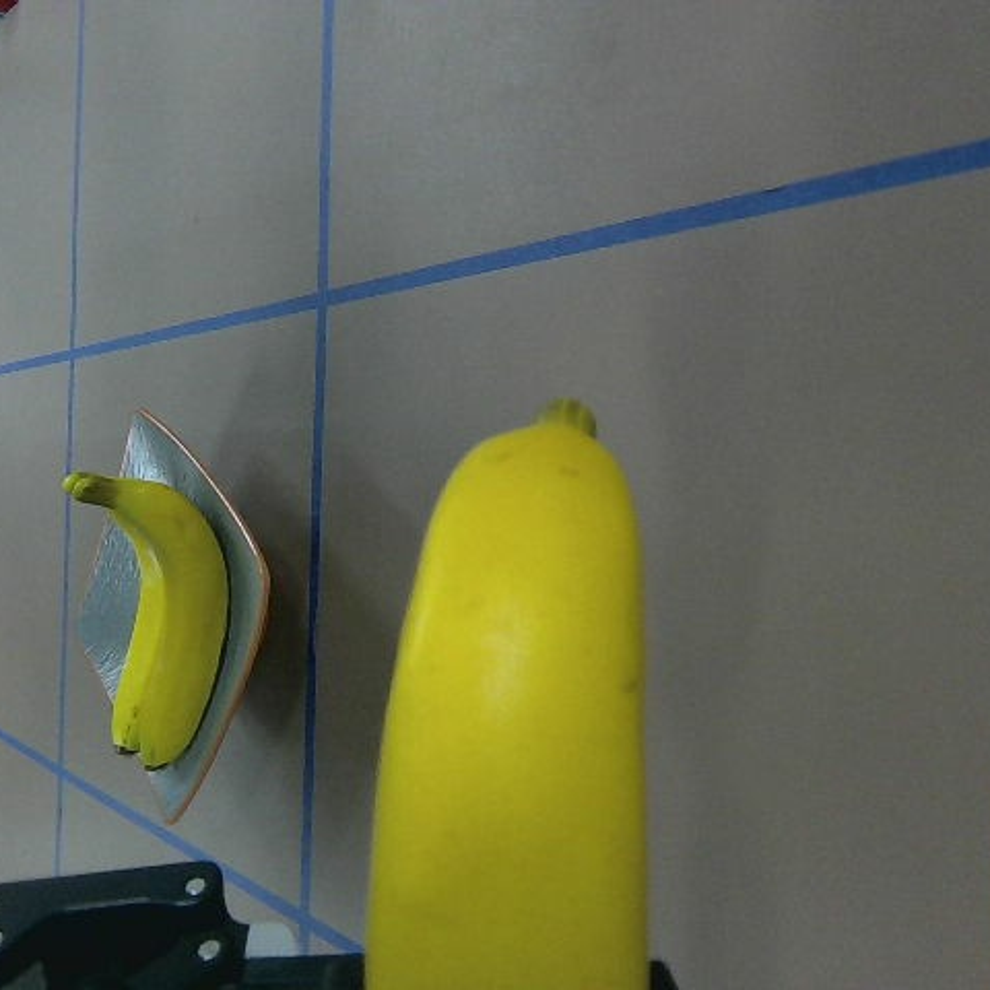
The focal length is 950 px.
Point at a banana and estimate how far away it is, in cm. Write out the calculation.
Pixel: (508, 885)
Edge pixels: (390, 695), (642, 695)
Span in the image = 642 − 390 = 252 px
Actual span ≈ 3.4 cm
Distance = focal length × actual span ÷ span in the image = 950 × 3.4 ÷ 252 = 12.8 cm
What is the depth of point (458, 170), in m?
0.517
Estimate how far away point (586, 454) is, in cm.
15.2
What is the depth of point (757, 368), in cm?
38.6
